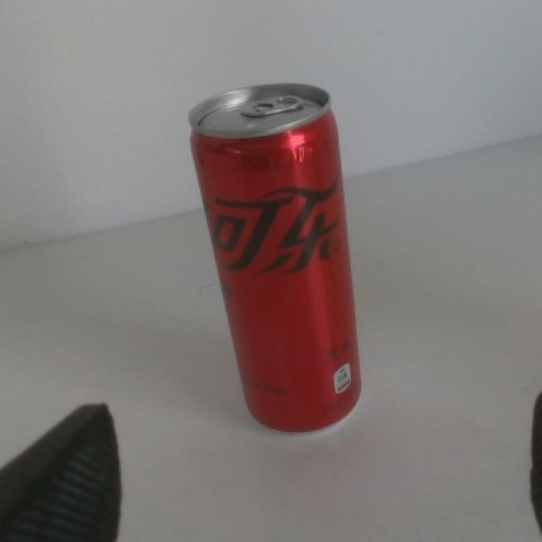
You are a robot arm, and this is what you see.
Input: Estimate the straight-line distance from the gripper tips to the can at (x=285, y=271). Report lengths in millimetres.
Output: 143
